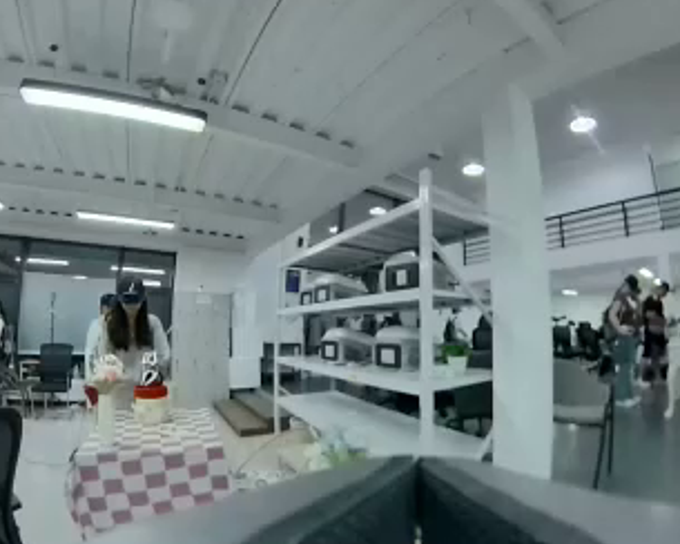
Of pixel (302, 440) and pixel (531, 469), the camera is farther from pixel (302, 440).
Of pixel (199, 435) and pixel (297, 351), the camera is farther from pixel (297, 351).
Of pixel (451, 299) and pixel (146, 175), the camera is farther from pixel (146, 175).
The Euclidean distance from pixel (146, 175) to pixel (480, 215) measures 3.54 m.
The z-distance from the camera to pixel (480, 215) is 1.71 m.
